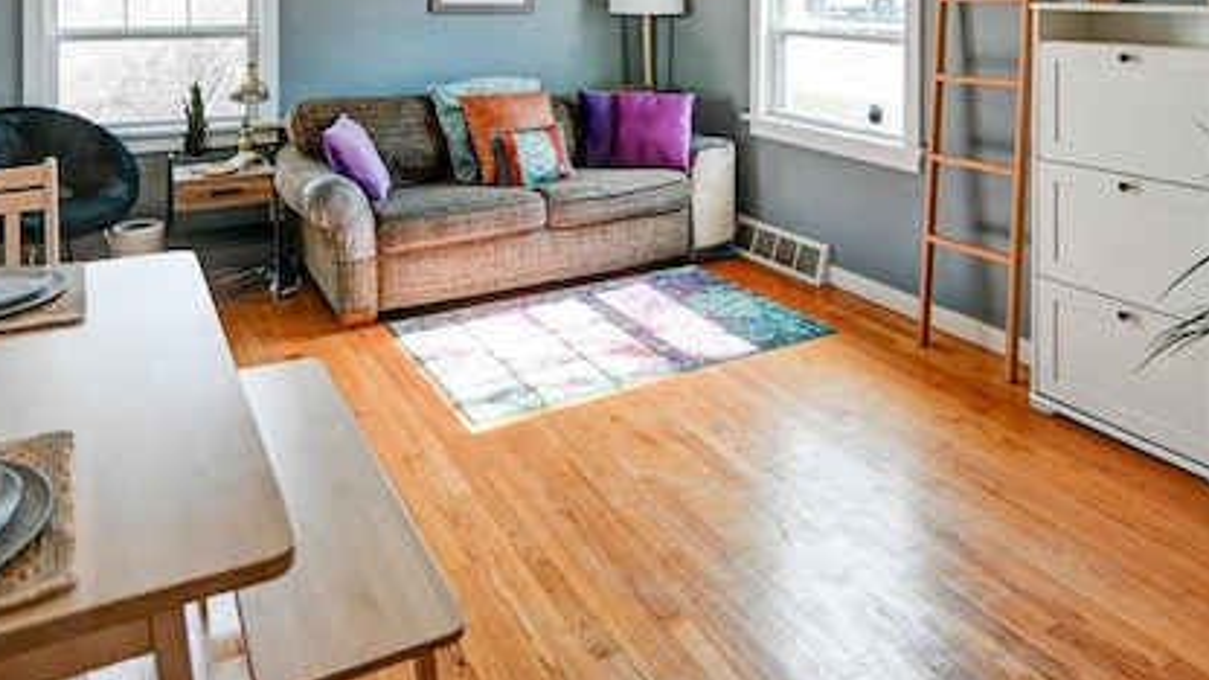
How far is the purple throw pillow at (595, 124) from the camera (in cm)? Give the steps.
Endpoints: (595, 89), (595, 167)
Actual size: about 41.0 cm
Size in pixels = 167 - 89 = 78 px
Focal length: about 990 px
Depth = focal length * actual size / size in pixels = 990 * 41.0 / 78 = 520.4 cm
